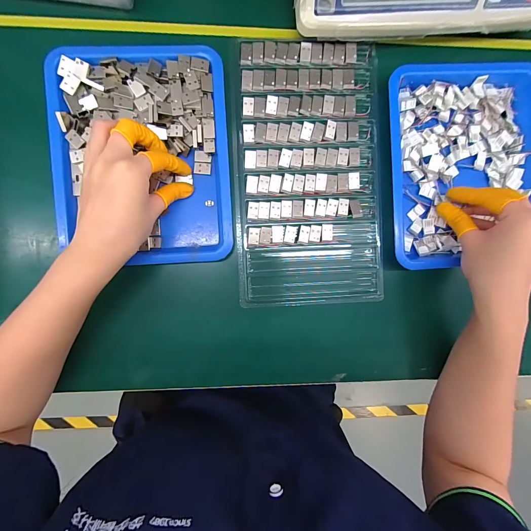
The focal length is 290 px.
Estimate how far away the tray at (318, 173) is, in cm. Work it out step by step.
Endpoints: (301, 41), (311, 304)
True size ≈ 29.6 cm
Apparent size = √((311 - 301)² + (304 - 41)²) = 263 px
Depth = focal length · true size / apparent size = 290 · 29.6 / 263 = 32.6 cm
